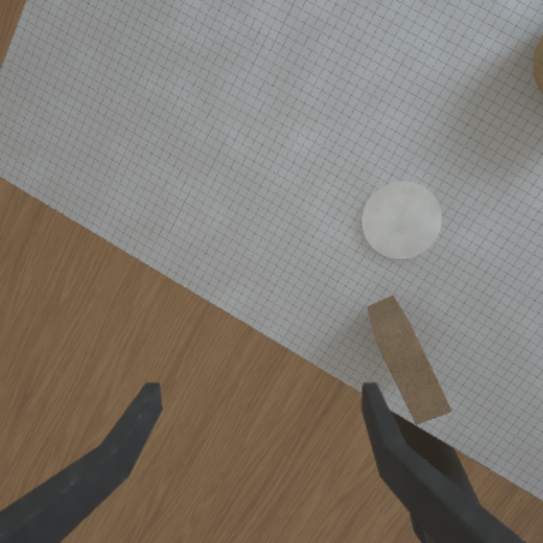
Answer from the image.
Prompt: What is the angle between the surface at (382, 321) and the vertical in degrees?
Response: about 0°

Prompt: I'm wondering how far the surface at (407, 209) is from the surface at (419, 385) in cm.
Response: about 21 cm

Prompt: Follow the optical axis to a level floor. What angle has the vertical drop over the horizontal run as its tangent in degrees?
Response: about 77°

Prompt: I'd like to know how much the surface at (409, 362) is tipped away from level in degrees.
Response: about 0°

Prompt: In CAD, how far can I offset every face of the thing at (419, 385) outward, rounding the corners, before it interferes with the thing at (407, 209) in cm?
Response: about 4 cm

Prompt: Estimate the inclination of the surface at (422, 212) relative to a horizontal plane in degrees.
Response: about 0°

